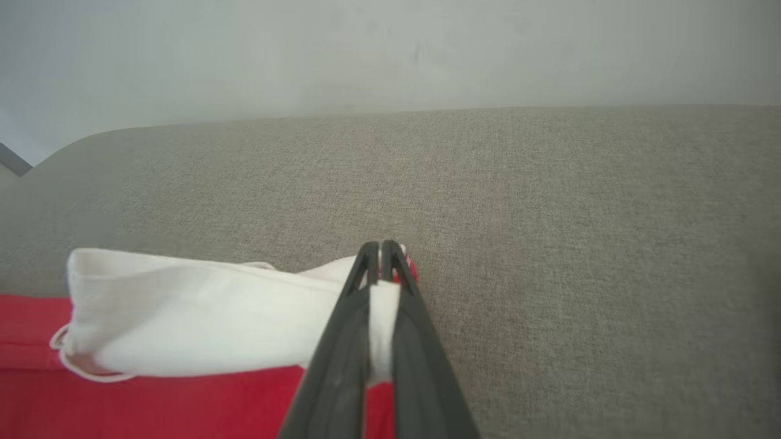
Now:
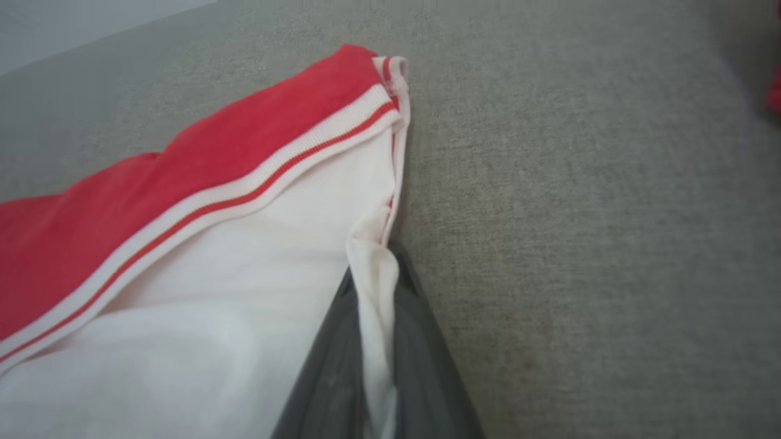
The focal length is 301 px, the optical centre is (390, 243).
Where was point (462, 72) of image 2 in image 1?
[519, 334]
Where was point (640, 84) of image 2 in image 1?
[691, 405]
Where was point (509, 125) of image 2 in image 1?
[558, 424]
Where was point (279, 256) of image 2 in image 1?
out of view
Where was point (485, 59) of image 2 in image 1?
[544, 323]
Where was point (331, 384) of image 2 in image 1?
on the gripper
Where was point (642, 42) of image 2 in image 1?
[701, 343]
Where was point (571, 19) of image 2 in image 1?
[633, 290]
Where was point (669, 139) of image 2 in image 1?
out of view
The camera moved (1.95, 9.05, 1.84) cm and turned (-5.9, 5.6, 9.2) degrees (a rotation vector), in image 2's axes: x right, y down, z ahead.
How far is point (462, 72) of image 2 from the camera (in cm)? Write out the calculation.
Same point in image 1: (519, 334)
Lens distortion: small
Corrected for the turn = (519, 334) rotated by (5.9, -5.6, -9.2) degrees = (493, 280)
Shift in y = 280 - 72 = 208 px
Pixels from centre = 280 - 243 = 37 px
Depth = (focal length * move down - pixels from centre * move ahead) / shift = (301 * 9.05 - 37 * 1.84) / 208 = (2724.05 - 68.08) / 208 = 2655.97 / 208 = 12.8 cm
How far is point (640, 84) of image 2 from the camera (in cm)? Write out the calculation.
Same point in image 1: (691, 405)
Lens distortion: too large to triangulate
Depth ~ 10.7 cm
